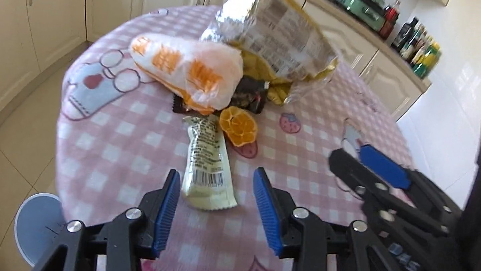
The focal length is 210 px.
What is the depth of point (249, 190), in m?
0.147
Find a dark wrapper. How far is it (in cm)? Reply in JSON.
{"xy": [247, 96], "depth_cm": 18.9}
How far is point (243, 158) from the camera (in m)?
0.165
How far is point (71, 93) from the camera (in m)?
0.153
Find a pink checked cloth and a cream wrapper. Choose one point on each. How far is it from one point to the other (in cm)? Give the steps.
Pink checked cloth: pixel (114, 153), depth ≈ 13.4 cm
Cream wrapper: pixel (207, 170), depth ≈ 14.4 cm
Offset across the image ≈ 6.8 cm
Depth offset = 14.4 − 13.4 = 1.0 cm
Total distance = √(offset across the image² + depth offset²) = √(6.8² + 1.0²) = 6.9 cm
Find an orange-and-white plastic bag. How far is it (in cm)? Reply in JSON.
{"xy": [187, 69], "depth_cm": 14.7}
